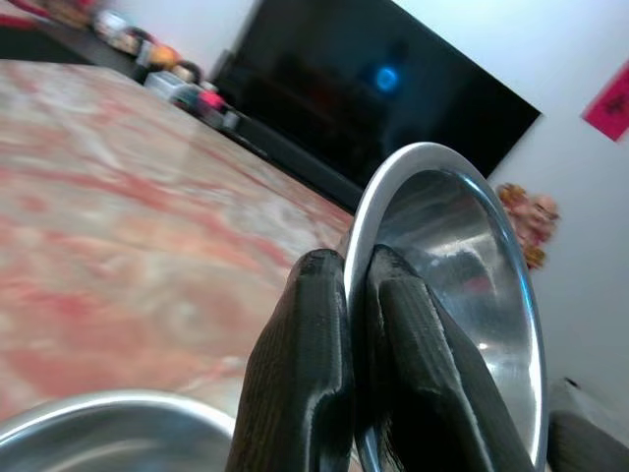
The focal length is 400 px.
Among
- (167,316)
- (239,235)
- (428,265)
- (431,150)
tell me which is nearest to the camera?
(431,150)

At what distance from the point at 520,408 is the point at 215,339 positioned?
0.199 m

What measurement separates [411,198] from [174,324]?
20.2 cm

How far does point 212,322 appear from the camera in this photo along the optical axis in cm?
29.5

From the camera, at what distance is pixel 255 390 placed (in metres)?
0.062

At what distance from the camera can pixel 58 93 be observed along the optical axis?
481mm

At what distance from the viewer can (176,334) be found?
0.266m

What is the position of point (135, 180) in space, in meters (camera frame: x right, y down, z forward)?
(-0.186, -0.057, 0.406)

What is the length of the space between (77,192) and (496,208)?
1.082 ft

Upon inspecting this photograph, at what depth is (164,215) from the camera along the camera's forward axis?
1.252 feet

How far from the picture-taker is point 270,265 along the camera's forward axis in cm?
41.2

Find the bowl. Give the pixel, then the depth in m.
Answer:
[463,295], 0.160 m

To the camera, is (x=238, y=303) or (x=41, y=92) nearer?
(x=238, y=303)

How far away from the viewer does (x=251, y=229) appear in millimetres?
457

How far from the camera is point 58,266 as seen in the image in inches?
10.22

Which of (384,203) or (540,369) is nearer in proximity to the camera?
(384,203)

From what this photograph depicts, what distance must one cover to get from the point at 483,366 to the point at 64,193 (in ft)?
1.173

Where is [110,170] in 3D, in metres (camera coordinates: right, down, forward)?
(-0.207, -0.065, 0.398)
